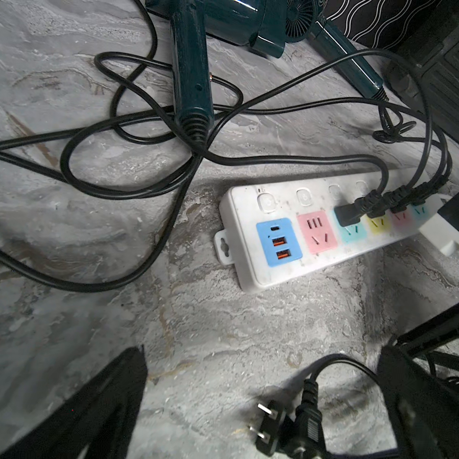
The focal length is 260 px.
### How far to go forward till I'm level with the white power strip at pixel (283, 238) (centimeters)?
About 11.5 cm.

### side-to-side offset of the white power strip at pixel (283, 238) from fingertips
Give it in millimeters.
Right by 15 mm.

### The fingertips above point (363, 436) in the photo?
Yes.

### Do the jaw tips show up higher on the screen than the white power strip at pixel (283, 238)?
No.

